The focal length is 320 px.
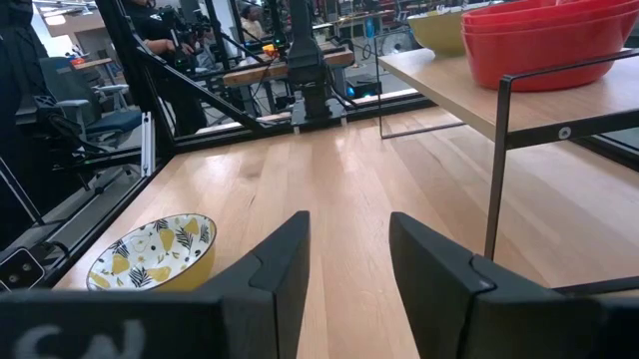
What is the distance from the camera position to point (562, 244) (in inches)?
12.05

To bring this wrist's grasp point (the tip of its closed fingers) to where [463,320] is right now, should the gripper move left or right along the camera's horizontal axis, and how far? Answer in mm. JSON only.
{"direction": "right", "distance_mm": 18}

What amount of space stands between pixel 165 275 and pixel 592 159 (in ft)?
1.787

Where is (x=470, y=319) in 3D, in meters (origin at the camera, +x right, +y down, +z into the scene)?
(0.028, 0.026, 0.061)

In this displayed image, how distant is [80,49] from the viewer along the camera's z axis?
3.798 meters

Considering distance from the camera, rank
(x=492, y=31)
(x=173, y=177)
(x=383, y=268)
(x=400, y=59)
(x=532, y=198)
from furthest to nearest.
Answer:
(x=173, y=177) → (x=400, y=59) → (x=532, y=198) → (x=383, y=268) → (x=492, y=31)

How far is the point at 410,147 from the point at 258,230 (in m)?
0.299

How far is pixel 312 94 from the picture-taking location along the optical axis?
0.720 meters

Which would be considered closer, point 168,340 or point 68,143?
point 168,340

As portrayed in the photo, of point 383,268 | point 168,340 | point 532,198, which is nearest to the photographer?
point 168,340

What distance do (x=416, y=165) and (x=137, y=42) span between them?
657 mm

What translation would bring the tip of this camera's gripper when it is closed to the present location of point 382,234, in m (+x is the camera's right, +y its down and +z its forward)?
(0.061, 0.042, 0.260)

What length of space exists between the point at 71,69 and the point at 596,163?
4.989m

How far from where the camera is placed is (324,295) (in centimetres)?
30.7

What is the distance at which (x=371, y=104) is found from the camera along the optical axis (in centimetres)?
76.3

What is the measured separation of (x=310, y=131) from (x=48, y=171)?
65.9cm

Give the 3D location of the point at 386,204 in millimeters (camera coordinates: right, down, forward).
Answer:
(86, 30, 419)

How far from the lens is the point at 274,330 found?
0.059 m

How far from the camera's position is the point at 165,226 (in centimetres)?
36.9

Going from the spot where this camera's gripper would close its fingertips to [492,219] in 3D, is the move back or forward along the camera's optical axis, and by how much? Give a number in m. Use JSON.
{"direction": "forward", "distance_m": 0.114}

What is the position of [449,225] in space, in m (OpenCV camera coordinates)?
(0.144, 0.049, 0.361)

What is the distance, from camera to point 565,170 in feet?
1.349

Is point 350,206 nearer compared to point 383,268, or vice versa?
point 383,268

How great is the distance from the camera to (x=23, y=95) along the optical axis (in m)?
0.725

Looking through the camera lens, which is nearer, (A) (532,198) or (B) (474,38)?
(B) (474,38)

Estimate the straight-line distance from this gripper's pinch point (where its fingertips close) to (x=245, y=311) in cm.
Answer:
6.9
